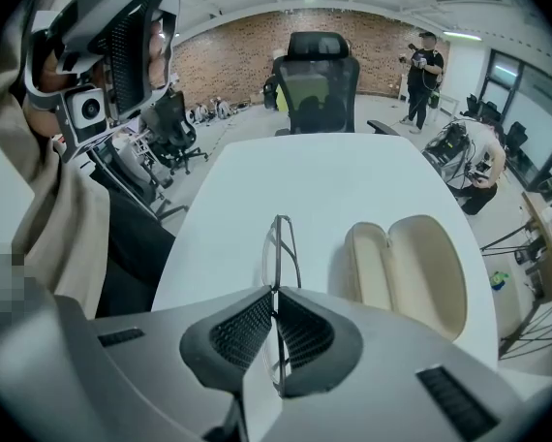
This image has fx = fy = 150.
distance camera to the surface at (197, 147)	2126mm
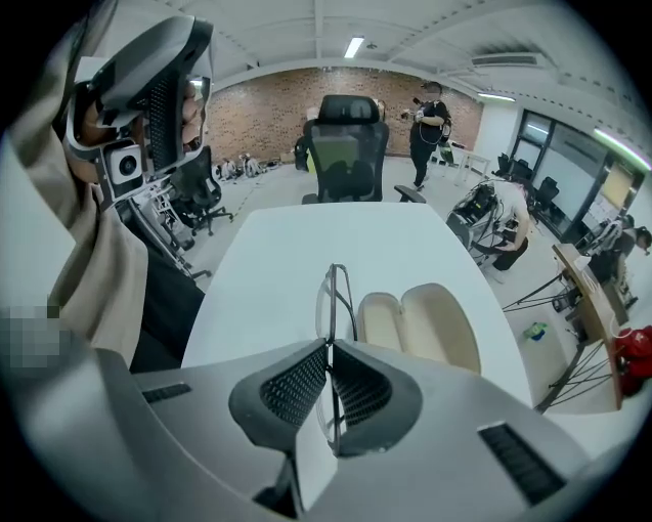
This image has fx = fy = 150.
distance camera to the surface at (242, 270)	315mm
